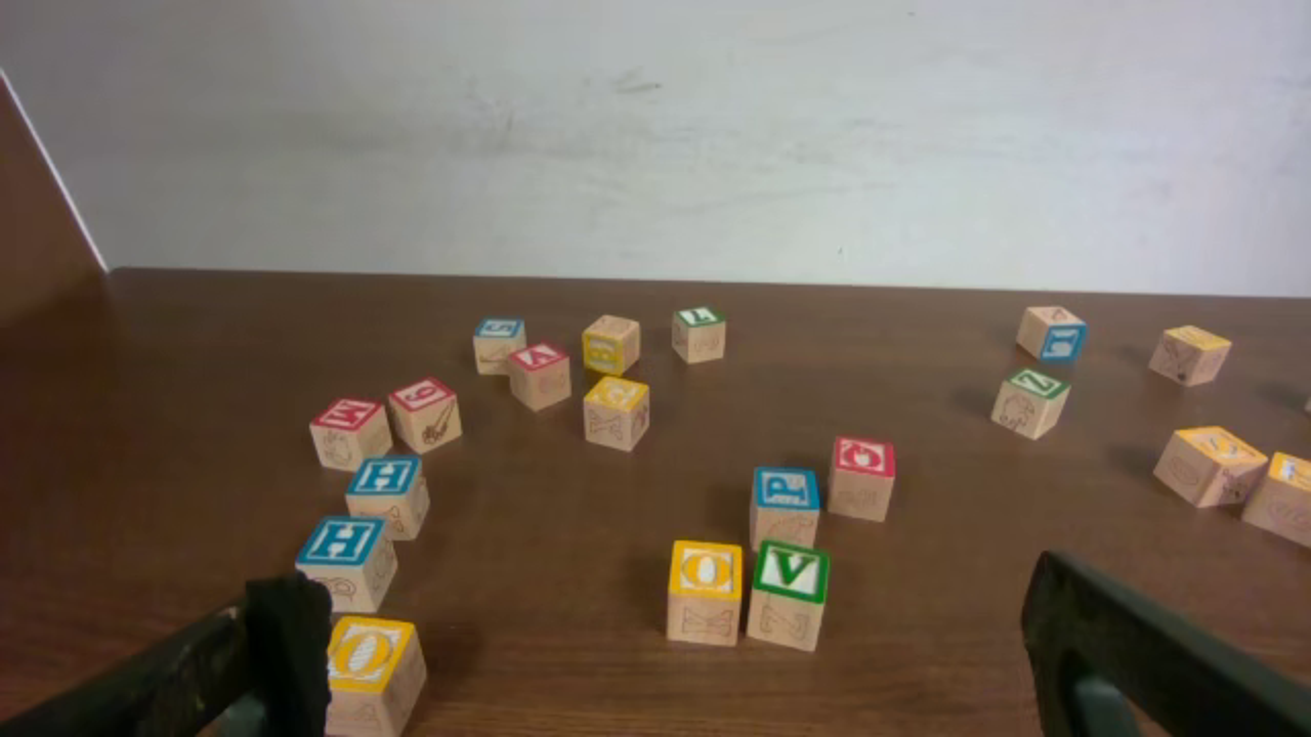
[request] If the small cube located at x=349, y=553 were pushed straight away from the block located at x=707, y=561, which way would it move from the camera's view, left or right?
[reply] left
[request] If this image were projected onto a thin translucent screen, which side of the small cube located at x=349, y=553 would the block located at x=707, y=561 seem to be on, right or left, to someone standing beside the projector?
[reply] right
